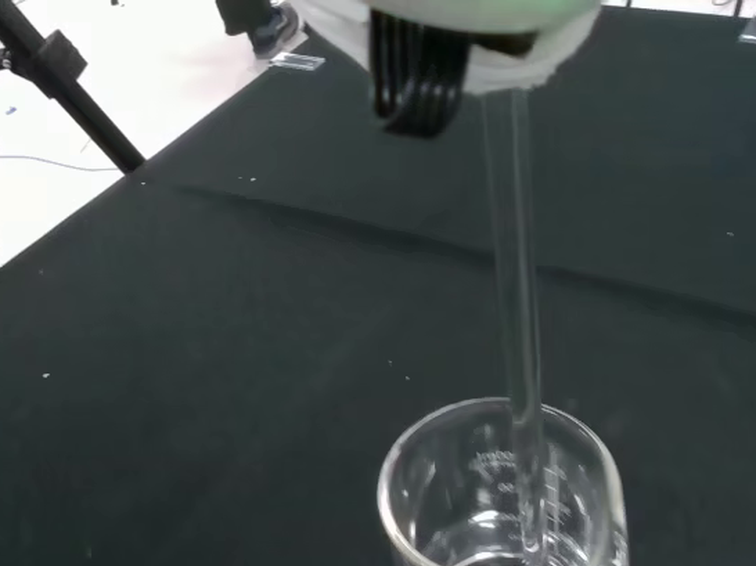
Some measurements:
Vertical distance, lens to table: 0.29 m
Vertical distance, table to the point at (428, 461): 0.08 m
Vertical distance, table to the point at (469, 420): 0.09 m
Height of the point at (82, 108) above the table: 0.04 m
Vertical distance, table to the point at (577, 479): 0.08 m
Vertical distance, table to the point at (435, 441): 0.09 m
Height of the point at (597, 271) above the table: 0.00 m
